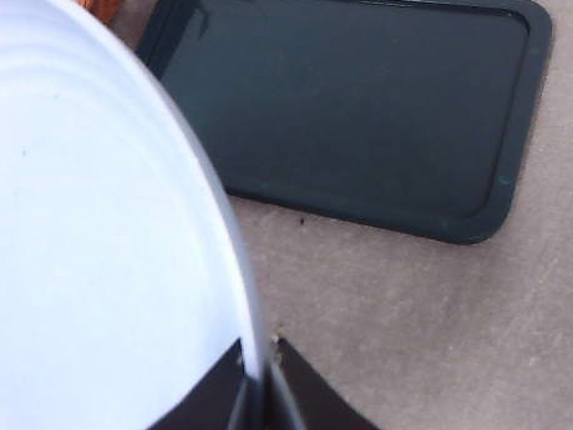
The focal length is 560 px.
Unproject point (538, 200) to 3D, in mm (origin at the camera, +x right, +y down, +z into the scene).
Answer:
(141, -8, 325)

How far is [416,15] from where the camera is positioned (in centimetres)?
38.3

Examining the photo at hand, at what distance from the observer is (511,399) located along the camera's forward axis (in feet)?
0.948

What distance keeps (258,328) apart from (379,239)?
0.230 m

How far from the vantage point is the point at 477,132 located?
13.53 inches

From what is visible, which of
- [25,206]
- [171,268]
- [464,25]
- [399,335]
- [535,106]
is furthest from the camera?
[464,25]

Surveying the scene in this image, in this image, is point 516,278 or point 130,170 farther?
point 516,278

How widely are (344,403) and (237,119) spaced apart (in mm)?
304

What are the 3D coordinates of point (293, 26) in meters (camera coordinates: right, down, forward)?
(0.004, -0.131, 0.401)

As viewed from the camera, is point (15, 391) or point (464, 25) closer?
point (15, 391)

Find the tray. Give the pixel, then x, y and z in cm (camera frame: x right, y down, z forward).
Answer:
(375, 96), at (5.7, -7.5, 36.7)

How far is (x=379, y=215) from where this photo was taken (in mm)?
334

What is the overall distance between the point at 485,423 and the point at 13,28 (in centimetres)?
27.1

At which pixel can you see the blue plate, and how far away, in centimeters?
(40, 233), 17.2 centimeters

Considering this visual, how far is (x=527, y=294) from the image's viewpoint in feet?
1.007

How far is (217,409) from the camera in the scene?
3.62 inches

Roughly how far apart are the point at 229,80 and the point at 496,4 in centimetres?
17.8

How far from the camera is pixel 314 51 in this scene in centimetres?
38.9

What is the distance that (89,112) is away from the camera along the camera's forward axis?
0.498 feet
